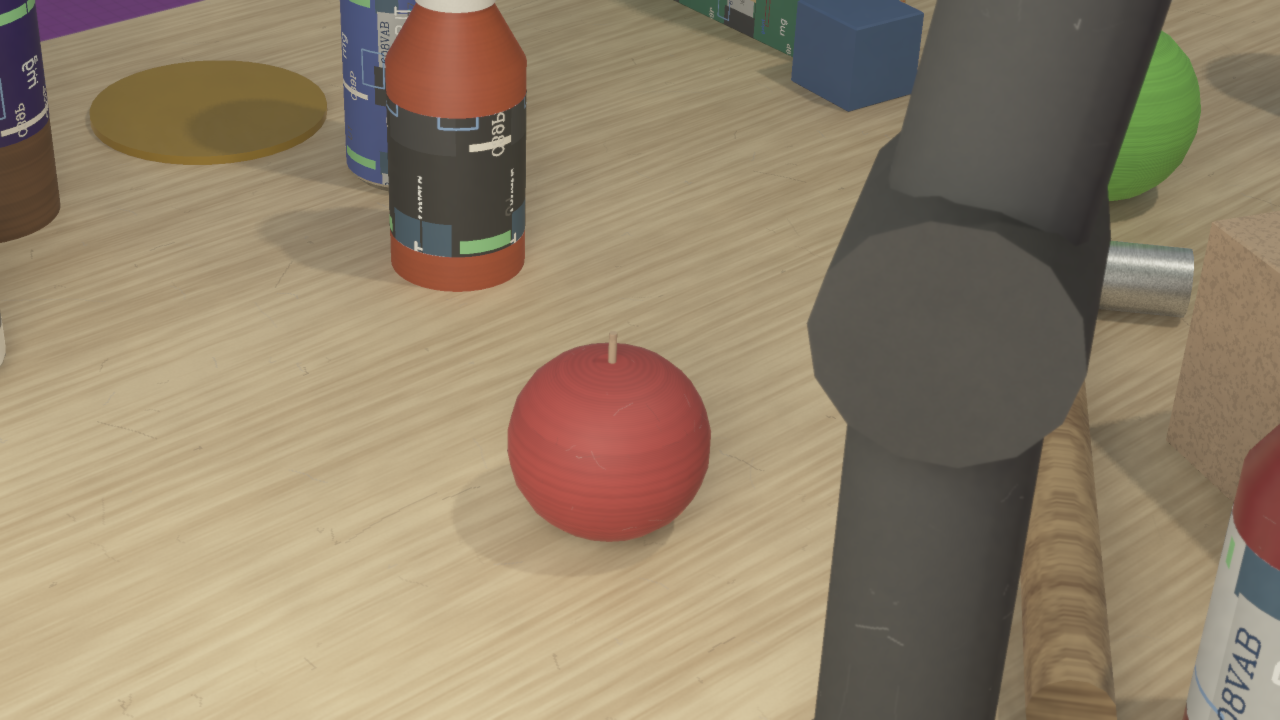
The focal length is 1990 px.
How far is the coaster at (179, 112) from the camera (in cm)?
86.9
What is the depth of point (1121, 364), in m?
0.736
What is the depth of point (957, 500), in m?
0.416
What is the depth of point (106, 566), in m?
0.609
